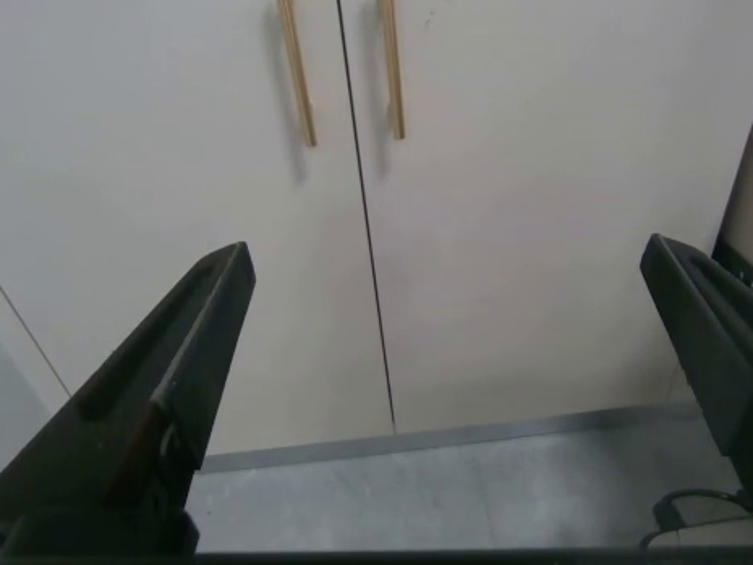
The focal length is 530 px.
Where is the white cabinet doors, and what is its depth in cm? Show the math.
Position in the image: (543, 177)
Edges: (368, 207), (723, 207)
Span in the image = 723 - 368 = 355 px
Actual span ~ 41.0 cm
Depth = focal length * actual span / span in the image = 530 * 41.0 / 355 = 61.2 cm
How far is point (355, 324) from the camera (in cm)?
66.6
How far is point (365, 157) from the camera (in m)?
0.539
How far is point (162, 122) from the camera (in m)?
0.499
